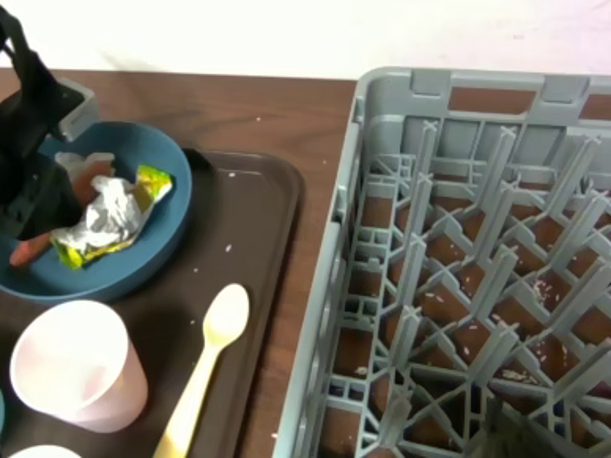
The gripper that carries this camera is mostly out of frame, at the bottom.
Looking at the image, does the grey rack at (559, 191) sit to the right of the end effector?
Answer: Yes.
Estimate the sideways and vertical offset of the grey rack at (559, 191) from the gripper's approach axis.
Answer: Right 10.3 inches; down 1.6 inches.
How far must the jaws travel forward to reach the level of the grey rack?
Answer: 12.9 inches.
